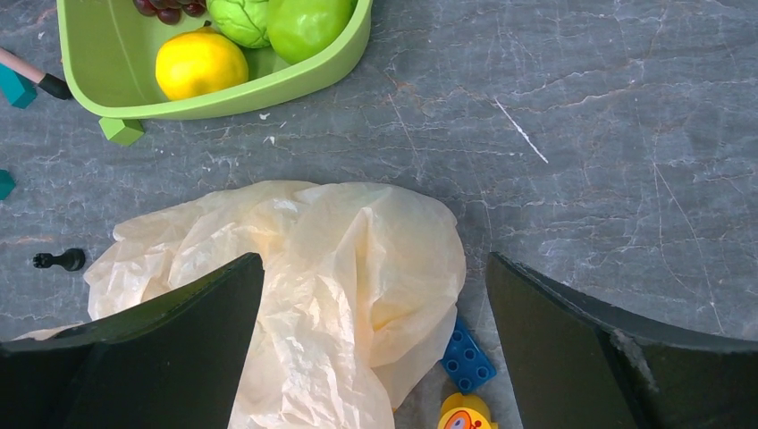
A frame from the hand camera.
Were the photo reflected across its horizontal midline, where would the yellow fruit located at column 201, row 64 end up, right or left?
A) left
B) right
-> A
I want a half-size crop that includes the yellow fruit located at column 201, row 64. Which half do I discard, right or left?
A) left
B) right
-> B
